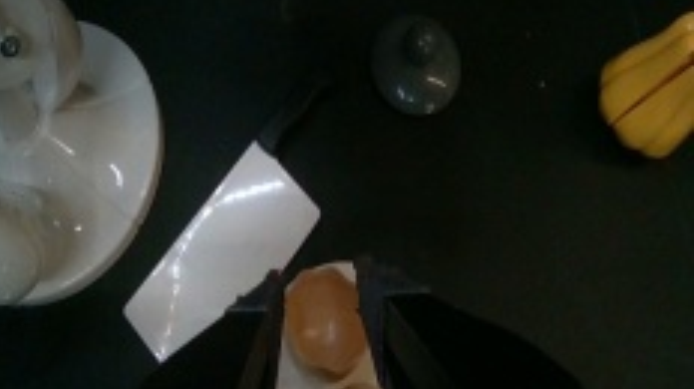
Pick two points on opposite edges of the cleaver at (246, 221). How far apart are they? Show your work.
Actual span ≈ 5.7 cm
Edge pixels: (213, 196), (291, 256)
Span in pixels = √((291 − 213)² + (256 − 196)²) = 98 px
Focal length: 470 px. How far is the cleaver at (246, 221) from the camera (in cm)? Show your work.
Distance from the camera = focal length × actual span / span in pixels = 470 × 5.7 / 98 = 27.3 cm
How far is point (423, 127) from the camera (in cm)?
31.4
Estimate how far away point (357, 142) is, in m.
0.311
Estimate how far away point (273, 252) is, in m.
0.288
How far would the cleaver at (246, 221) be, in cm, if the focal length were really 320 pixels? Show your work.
Distance from the camera = focal length × actual span / span in pixels = 320 × 5.7 / 98 = 18.6 cm
